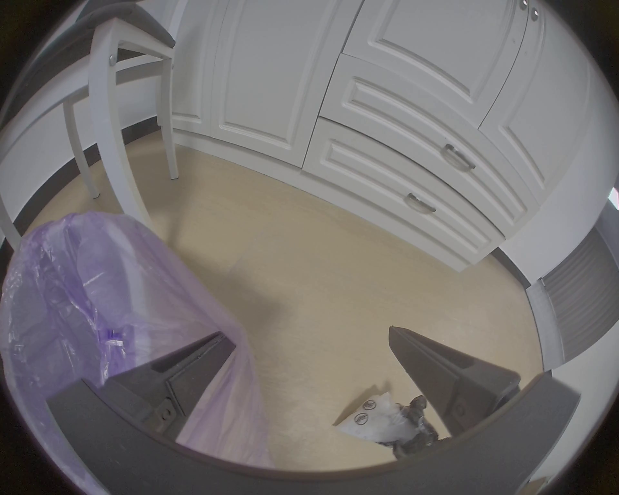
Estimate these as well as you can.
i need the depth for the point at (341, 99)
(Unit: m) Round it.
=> Roughly 0.34 metres from the viewpoint.
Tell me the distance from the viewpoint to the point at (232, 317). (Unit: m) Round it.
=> 0.28 metres or so.
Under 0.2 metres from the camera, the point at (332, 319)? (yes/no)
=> no
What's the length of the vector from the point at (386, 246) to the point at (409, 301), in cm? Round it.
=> About 20 centimetres.
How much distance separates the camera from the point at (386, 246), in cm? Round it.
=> About 54 centimetres.
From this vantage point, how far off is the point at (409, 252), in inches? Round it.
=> 22 inches.
